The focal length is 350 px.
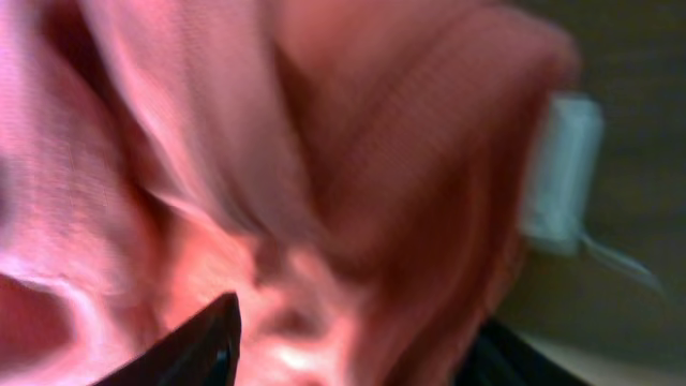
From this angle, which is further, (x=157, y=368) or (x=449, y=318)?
(x=449, y=318)

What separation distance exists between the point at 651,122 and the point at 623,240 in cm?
2.6

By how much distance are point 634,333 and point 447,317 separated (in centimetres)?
4.5

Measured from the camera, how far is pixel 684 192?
7.3cm

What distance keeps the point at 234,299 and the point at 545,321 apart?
80mm

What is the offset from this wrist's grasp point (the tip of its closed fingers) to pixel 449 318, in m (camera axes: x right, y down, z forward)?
(0.027, -0.004, -0.010)

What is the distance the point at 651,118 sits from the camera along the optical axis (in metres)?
0.072

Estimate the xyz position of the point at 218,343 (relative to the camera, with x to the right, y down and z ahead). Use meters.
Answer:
(-0.027, 0.034, 0.077)

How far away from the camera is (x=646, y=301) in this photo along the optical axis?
0.261 feet

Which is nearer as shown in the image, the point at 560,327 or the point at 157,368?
the point at 157,368

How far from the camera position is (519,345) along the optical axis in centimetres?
6.3

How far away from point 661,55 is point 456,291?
6.5cm

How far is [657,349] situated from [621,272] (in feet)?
0.066

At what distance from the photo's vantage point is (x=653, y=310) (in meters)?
0.079

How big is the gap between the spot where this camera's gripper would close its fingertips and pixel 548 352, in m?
0.055

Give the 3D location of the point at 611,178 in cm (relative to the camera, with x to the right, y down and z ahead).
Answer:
(6.1, -0.3, 7.7)

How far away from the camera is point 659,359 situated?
0.266ft

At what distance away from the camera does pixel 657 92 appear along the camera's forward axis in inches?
2.80

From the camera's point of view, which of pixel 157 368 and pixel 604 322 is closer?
pixel 157 368

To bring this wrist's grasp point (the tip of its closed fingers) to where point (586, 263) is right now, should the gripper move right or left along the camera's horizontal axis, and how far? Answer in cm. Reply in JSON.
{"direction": "right", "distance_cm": 5.9}

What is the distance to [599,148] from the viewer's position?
0.252 ft

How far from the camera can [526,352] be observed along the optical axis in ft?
0.201

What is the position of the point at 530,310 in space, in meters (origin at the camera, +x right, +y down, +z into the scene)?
(0.049, 0.031, 0.089)
